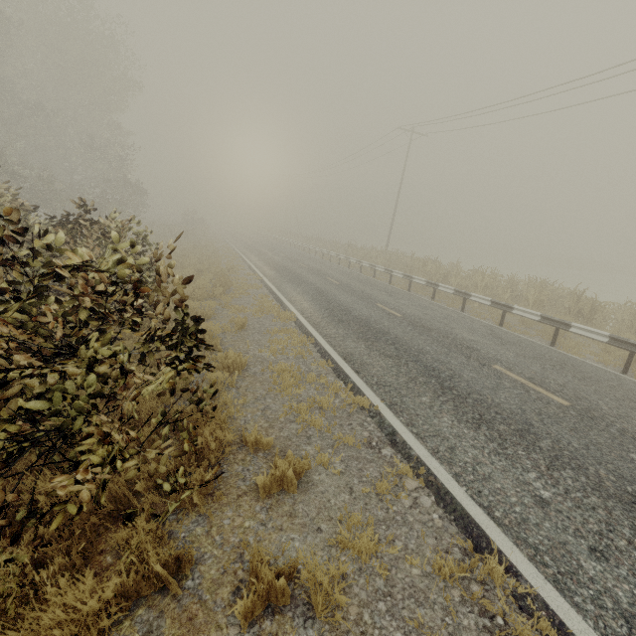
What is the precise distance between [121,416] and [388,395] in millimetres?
4726

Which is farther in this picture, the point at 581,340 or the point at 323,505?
the point at 581,340

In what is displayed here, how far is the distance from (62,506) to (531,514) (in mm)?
4657

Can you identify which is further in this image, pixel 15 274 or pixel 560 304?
pixel 560 304

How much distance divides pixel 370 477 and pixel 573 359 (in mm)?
8183

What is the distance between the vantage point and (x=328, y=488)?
399 centimetres

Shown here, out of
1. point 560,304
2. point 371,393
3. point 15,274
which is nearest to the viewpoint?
point 15,274

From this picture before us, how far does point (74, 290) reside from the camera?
9.80 feet

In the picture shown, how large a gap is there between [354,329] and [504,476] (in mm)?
5831

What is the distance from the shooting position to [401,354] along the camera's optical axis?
26.1 ft

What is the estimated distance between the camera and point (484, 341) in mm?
9531

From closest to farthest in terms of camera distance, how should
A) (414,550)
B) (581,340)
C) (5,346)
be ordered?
(5,346) < (414,550) < (581,340)

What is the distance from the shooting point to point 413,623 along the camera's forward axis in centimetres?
267

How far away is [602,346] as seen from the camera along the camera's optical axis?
10.4m

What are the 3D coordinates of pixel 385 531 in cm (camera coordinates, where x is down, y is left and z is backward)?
(234, -74, -350)

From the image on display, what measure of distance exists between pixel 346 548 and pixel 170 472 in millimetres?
2338

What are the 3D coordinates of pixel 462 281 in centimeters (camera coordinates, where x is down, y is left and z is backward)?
(-198, -788, -1733)

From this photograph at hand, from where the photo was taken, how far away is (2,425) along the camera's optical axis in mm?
2564

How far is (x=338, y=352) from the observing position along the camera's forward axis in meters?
7.90

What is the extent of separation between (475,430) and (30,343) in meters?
5.72

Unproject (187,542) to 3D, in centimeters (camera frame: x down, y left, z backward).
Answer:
(225, 131, -319)

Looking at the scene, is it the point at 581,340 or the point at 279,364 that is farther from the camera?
the point at 581,340
